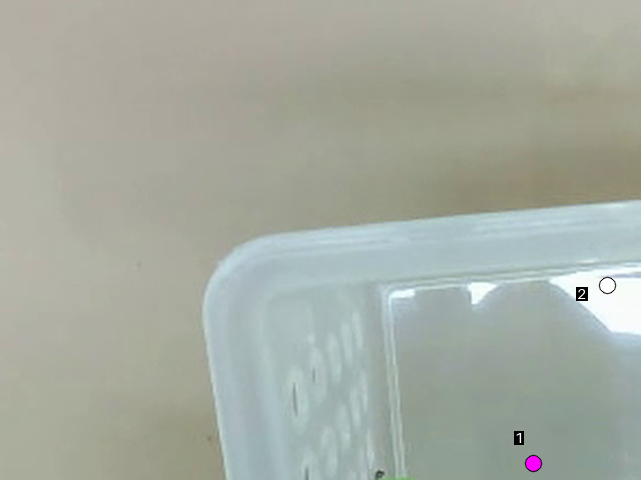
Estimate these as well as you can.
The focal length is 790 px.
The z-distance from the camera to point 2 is 7.3 in.
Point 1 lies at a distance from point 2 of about 1.9 in.
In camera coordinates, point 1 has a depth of 7.4 in.
